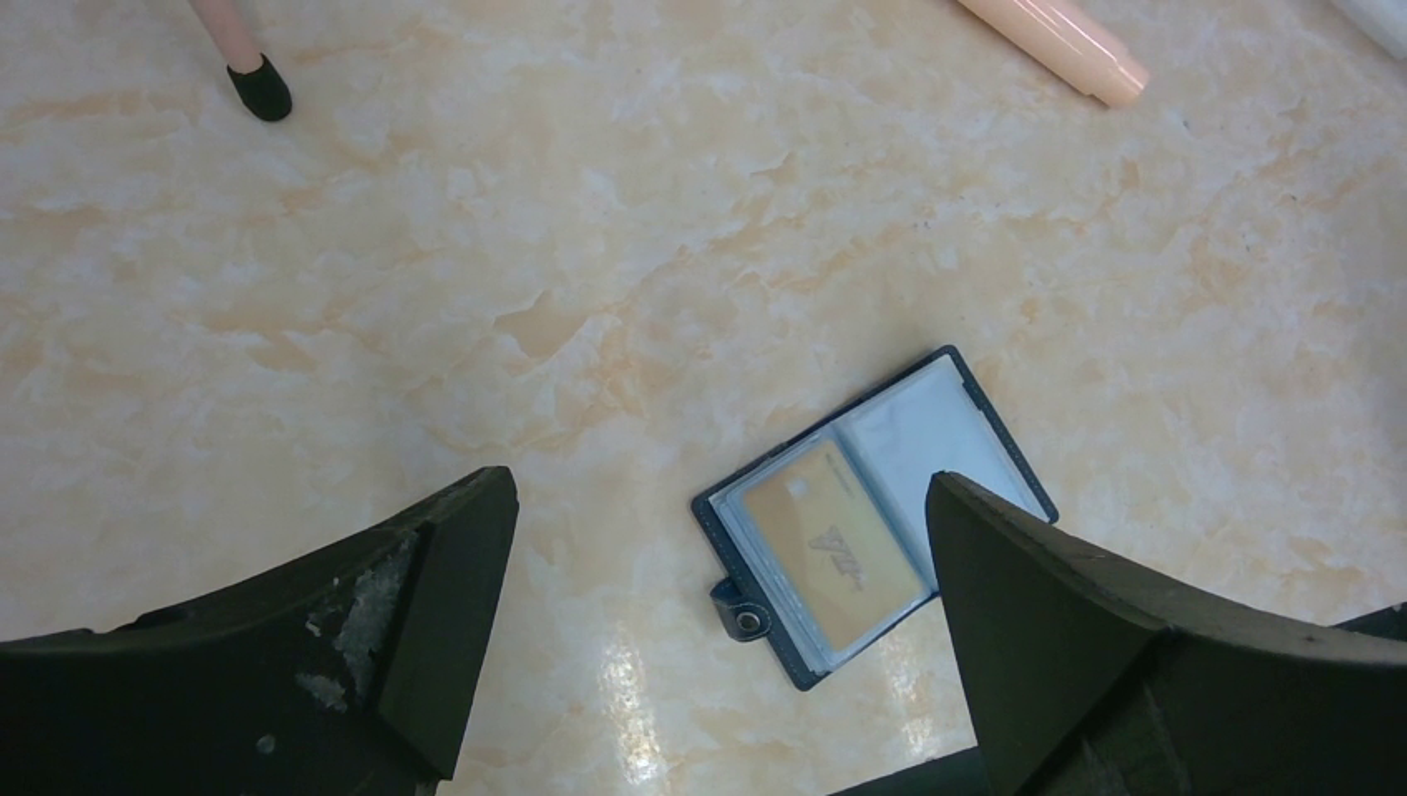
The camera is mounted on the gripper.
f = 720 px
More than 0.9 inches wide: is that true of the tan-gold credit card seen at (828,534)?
yes
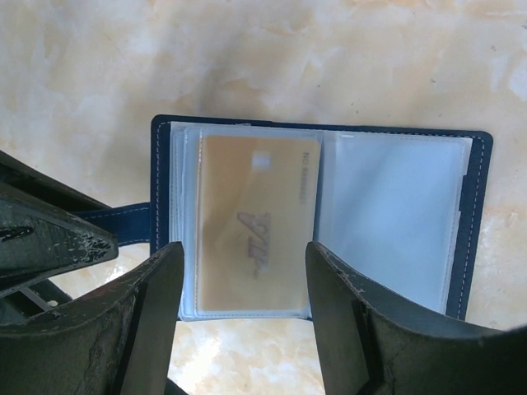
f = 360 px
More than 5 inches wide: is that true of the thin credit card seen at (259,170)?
no
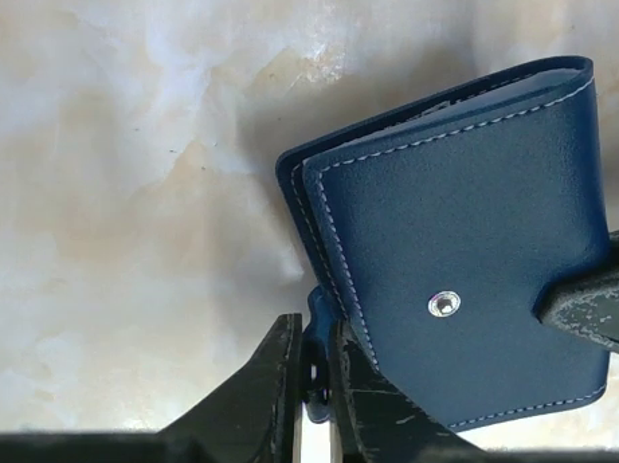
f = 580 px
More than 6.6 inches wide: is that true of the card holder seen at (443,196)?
no
